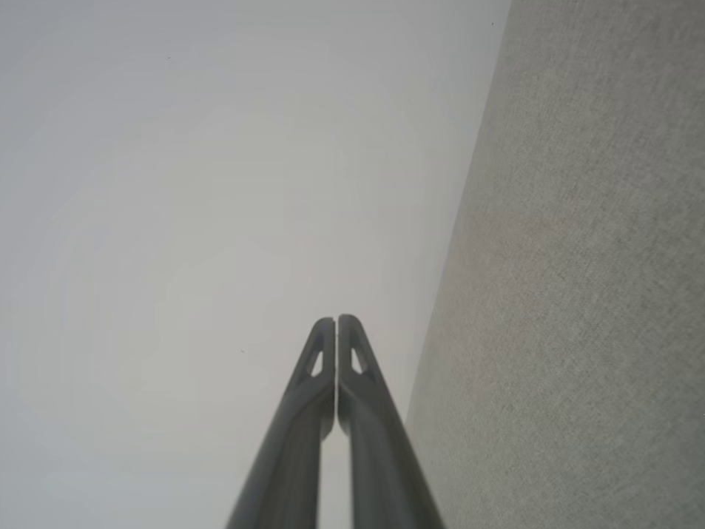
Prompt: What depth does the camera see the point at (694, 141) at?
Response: 138 mm

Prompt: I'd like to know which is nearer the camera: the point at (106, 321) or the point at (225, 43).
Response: The point at (225, 43)

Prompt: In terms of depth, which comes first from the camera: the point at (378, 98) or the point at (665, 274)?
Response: The point at (665, 274)

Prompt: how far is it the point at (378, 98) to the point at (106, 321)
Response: 525 mm

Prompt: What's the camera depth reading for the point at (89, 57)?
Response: 405 mm

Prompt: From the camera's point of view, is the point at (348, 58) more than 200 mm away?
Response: Yes

